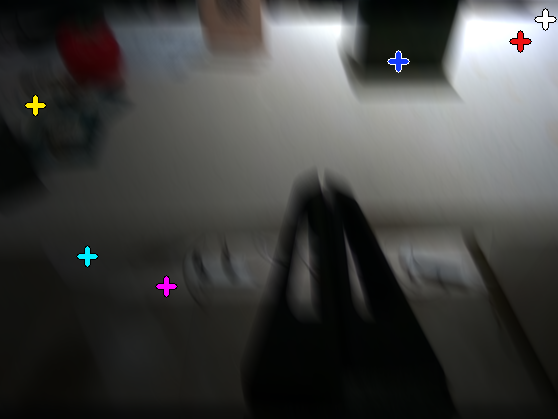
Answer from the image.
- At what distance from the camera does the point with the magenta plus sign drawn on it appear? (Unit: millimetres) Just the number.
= 1356
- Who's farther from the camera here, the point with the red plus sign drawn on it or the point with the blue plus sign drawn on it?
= point with the red plus sign drawn on it
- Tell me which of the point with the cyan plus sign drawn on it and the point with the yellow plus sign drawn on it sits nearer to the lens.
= point with the yellow plus sign drawn on it
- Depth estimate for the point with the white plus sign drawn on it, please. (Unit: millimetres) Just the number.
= 735
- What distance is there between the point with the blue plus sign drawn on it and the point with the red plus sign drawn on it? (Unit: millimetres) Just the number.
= 284
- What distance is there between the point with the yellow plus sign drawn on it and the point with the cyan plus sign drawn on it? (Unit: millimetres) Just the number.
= 1108
